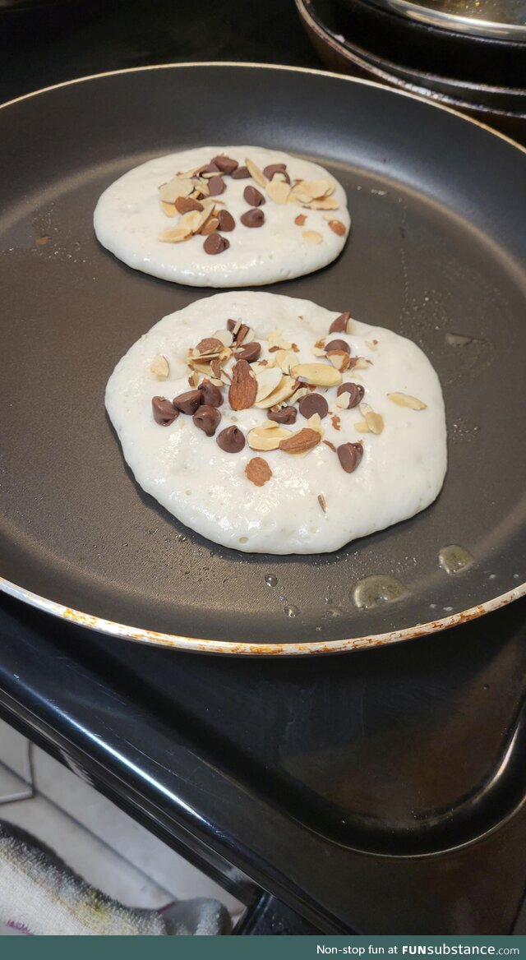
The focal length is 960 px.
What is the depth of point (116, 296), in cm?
40.1
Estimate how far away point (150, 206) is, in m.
0.418
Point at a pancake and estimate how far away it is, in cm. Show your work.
Position in the image: (279, 423)
Endpoints: (106, 392), (445, 452)
Size in the image = √((445 − 106)² + (452 − 392)²) = 344 px
Actual size ≈ 12.5 cm
Depth = focal length × actual size ÷ size in the image = 960 × 12.5 ÷ 344 = 34.9 cm
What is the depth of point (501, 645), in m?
0.319
